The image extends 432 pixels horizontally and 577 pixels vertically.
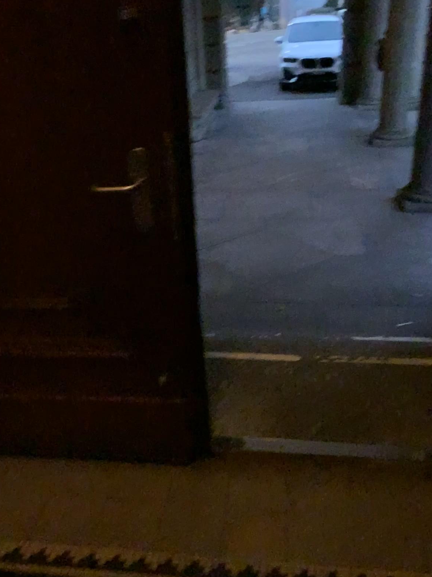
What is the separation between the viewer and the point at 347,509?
6.19 ft

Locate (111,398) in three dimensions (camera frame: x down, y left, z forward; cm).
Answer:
(37, 36, 199)

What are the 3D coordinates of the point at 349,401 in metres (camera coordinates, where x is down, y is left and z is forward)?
(0.45, -0.53, 2.32)

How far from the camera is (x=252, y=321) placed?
4524 mm

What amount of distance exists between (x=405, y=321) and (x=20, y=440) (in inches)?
124

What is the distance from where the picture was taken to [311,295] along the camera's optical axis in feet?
15.7

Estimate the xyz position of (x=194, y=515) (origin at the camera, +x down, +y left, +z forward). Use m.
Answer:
(0.73, 0.07, 1.90)

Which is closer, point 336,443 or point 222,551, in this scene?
point 222,551

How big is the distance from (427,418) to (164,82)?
1536 mm

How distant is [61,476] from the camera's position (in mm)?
2069

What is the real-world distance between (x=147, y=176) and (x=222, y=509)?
1.09m

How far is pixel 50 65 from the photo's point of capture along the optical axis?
5.03 feet

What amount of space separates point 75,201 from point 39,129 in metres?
0.22

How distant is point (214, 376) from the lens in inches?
99.9

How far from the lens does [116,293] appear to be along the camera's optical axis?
182 cm

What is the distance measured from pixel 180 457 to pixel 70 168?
1071 millimetres

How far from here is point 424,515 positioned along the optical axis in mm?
1852

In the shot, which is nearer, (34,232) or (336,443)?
(34,232)

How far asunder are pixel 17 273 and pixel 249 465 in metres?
1.03

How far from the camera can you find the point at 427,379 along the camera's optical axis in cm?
245
